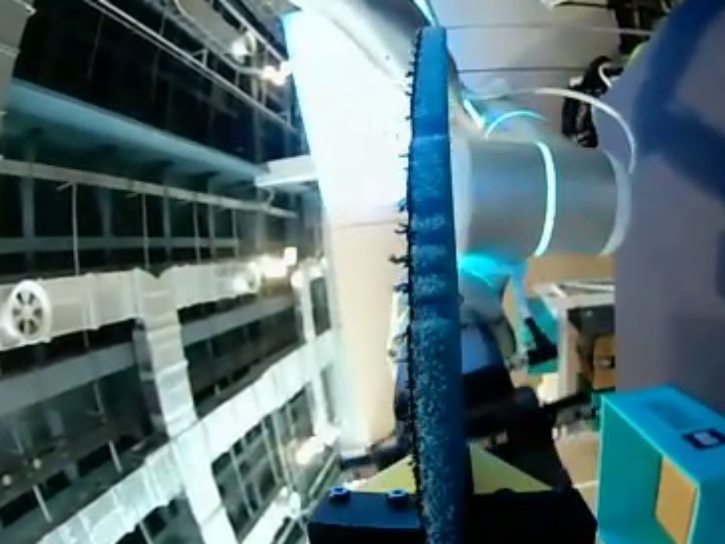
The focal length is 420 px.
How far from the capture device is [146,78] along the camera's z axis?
4.798 m

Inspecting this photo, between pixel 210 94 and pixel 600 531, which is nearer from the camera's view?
pixel 600 531

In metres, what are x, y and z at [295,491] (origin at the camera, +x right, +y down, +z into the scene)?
(-1.329, 3.776, 6.660)

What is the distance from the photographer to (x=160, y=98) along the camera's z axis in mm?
5096

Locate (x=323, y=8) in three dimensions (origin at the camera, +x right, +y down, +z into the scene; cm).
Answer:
(-5.9, -29.6, 41.3)

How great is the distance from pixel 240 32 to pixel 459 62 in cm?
555.6

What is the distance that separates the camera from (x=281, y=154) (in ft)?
25.336

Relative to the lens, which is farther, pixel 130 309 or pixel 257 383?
pixel 257 383

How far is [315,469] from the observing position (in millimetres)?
7233

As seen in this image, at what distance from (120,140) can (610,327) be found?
548.0 centimetres

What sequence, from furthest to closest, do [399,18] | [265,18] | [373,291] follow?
[265,18], [373,291], [399,18]

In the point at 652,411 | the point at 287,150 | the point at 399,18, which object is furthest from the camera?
the point at 287,150

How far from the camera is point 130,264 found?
195.69 inches

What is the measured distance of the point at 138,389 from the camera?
4712mm

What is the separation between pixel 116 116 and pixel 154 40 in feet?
5.102

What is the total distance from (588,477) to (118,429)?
497.0 cm

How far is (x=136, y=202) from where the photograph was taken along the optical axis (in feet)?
16.824

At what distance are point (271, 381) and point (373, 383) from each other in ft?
13.411

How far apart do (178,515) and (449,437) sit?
19.403 ft

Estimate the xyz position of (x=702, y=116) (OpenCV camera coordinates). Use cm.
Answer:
(47.4, -23.8, 43.2)

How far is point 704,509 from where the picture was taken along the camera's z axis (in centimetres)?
27.7

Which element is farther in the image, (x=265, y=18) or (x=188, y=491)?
(x=265, y=18)

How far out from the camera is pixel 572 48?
1.876 metres
